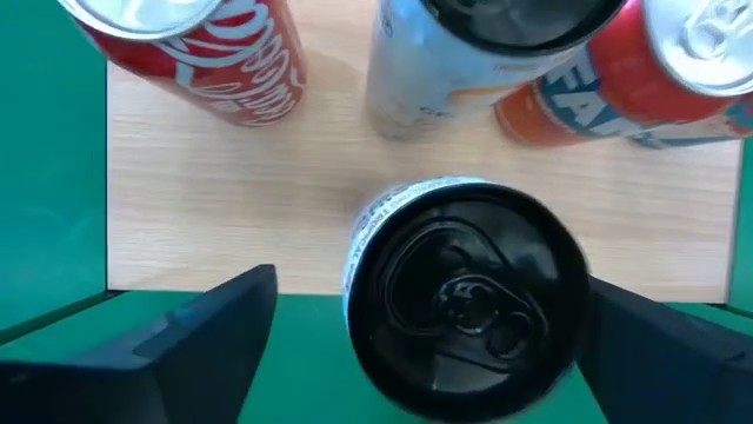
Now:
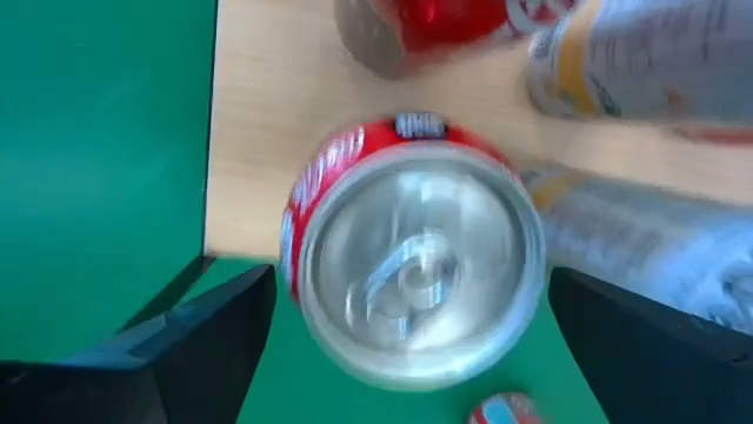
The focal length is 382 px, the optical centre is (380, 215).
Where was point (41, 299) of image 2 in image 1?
out of view
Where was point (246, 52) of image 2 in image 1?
[132, 119]
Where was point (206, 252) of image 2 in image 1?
[110, 287]
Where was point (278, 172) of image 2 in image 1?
[166, 213]
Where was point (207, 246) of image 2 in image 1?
[110, 282]
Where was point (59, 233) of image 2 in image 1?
[4, 289]
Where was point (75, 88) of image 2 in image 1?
[19, 166]
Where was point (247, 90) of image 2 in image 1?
[135, 148]
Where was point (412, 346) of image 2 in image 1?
hidden
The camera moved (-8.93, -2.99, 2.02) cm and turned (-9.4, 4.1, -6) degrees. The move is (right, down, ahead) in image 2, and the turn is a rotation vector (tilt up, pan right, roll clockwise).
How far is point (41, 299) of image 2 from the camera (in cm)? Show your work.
Same point in image 1: out of view, so can't triangulate
Estimated depth: about 23.3 cm
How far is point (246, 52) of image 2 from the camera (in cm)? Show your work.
Same point in image 1: (132, 119)
Lens distortion: small
Corrected for the turn = (132, 119) rotated by (9.4, -4.1, 6) degrees = (89, 11)
Shift in x = 89 - 246 = -157 px
Pixels from centre = 89 - 380 = -291 px
Depth = (focal length * move right - pixels from centre * move ahead) / shift = (382 * (-8.93) - (-291) * 2.02) / (-157) = (-3411.26 - (-587.82)) / (-157) = -2823.44 / (-157) = 18.0 cm
